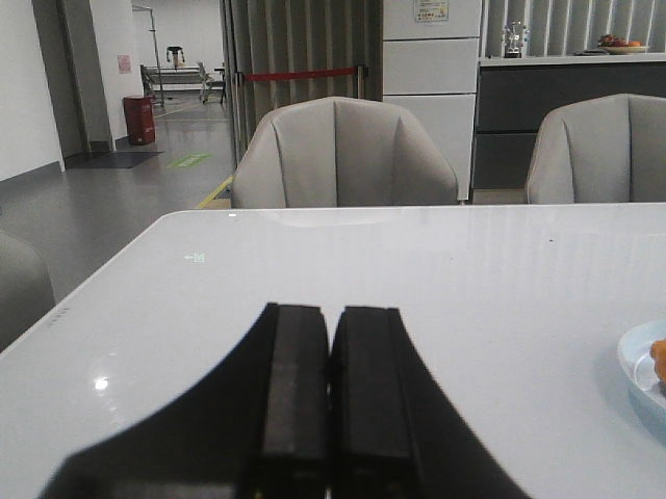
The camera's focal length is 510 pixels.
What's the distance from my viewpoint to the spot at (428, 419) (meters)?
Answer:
About 0.079 meters.
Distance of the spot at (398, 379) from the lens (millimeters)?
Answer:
I'd say 89 millimeters.
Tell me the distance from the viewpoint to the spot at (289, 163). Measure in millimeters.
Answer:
About 1156 millimeters from the camera.
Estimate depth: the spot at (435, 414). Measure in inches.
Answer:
The spot at (435, 414) sits about 3.2 inches away.
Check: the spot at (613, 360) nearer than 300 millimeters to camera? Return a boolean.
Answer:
false
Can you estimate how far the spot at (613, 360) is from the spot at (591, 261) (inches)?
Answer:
Close to 9.2 inches.
